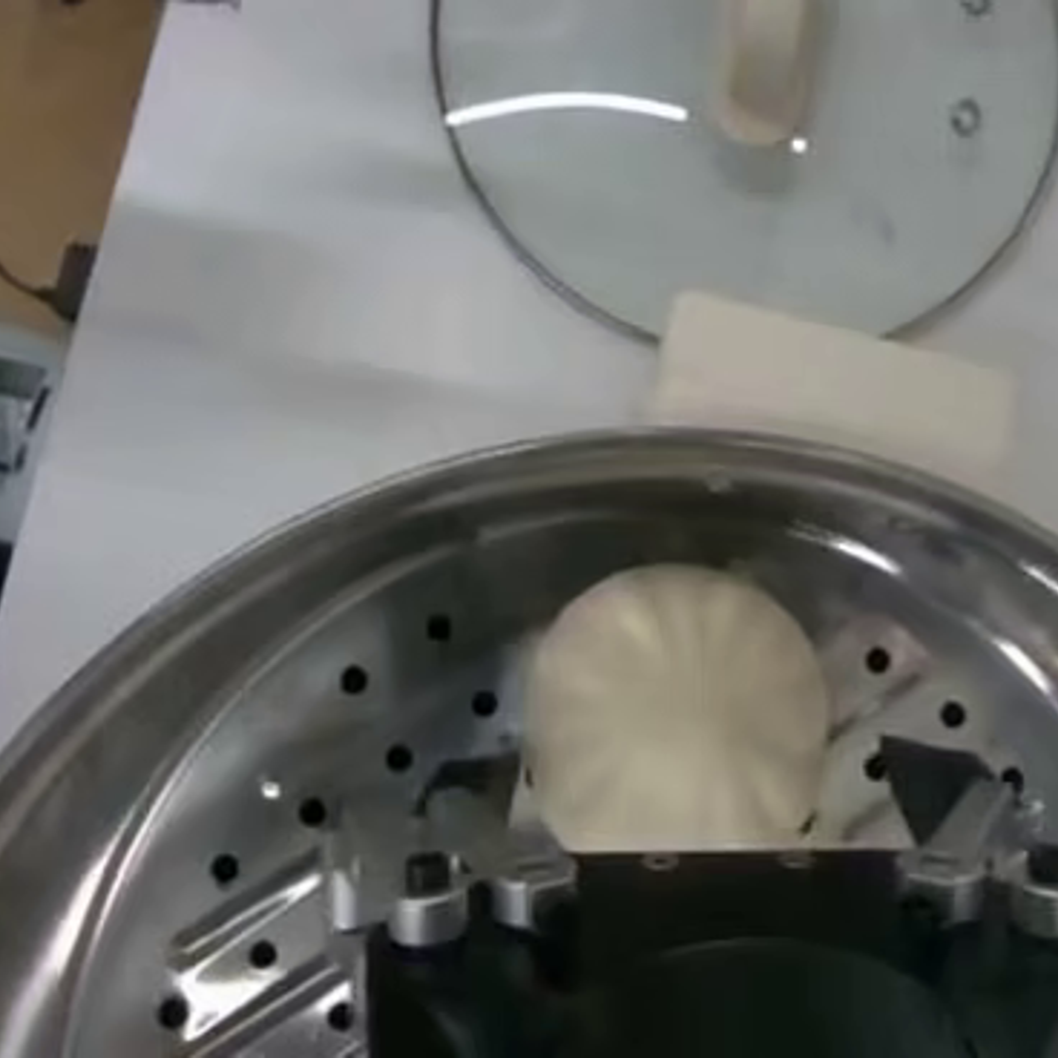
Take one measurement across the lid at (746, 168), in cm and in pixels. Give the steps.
True size ≈ 25.8 cm
Edge pixels: (461, 168), (1050, 168)
Size in pixels = 1050 - 461 = 589 px
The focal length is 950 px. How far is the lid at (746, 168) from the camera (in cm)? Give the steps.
Distance from the camera = focal length * true size / size in pixels = 950 * 25.8 / 589 = 41.6 cm
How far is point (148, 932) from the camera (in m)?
0.227
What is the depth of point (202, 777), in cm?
22.9
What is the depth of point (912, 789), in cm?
19.5
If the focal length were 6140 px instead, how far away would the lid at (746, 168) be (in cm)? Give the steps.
Distance from the camera = focal length * true size / size in pixels = 6140 * 25.8 / 589 = 269.0 cm
